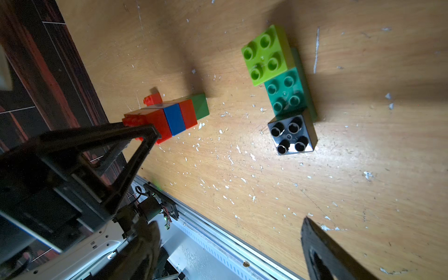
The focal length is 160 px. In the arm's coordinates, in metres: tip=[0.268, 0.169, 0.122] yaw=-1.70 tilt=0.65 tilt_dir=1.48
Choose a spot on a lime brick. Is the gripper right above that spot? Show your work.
Lime brick: pixel (266, 54)
Where the gripper would land: (290, 146)
Error right in the picture ≈ -0.022 m
Error up in the picture ≈ 0.087 m
Picture right, in the arm's axes = (cos(yaw), sin(yaw)) = (cos(-1.70), sin(-1.70)) = (-0.129, -0.992)
Picture up, in the arm's axes = (-sin(yaw), cos(yaw)) = (0.992, -0.129)
Move = error right * picture right + error up * picture up = -0.022 * (-0.129, -0.992) + 0.087 * (0.992, -0.129) = (0.089, 0.011) m
New position = tip + move = (0.268, 0.169) + (0.089, 0.011) = (0.357, 0.180) m
Length of the move = sqrt(0.089^2 + 0.011^2) = 0.090 m
Lined up (within 0.02 m)? 0.090 >= 0.02, so no
